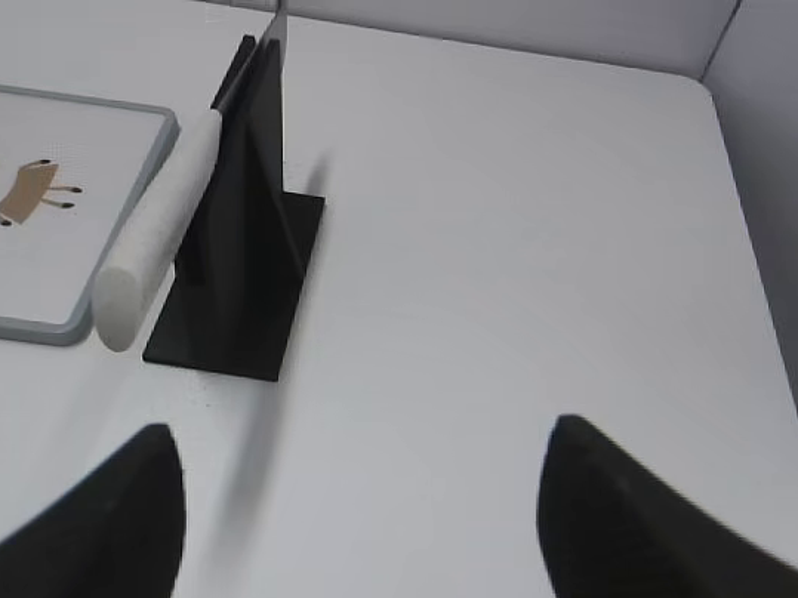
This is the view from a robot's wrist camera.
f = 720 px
Prompt: Scanning this image right to left, as in Arabic, would you reach the handle before or after the centre?
Response: After.

Prompt: To retreat from the handle, should a gripper at the image's centre head right or left in the picture?
Response: Right.

